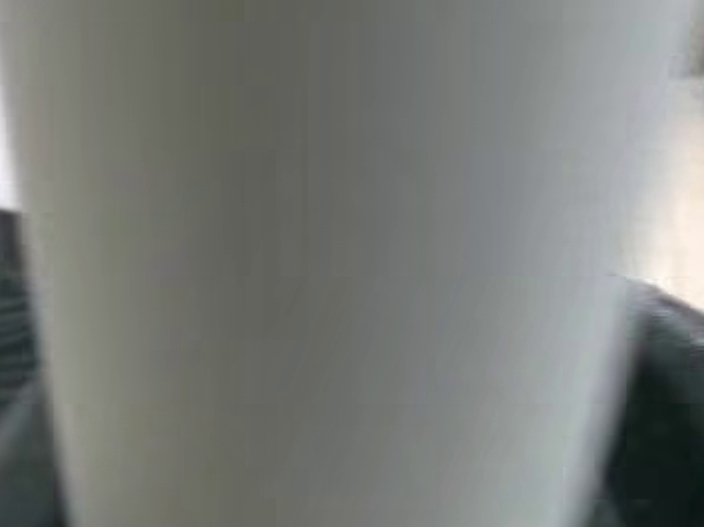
Operator: which one closer to camera, the point at (693, 349) or the leg seen at (329, 247)?
Robot: leg seen at (329, 247)
Operator: Is the point at (476, 195) less than 20 mm out from the lens?
Robot: no
Operator: Depth to the point at (529, 142), please. Answer in mm. Just the number.
Robot: 51
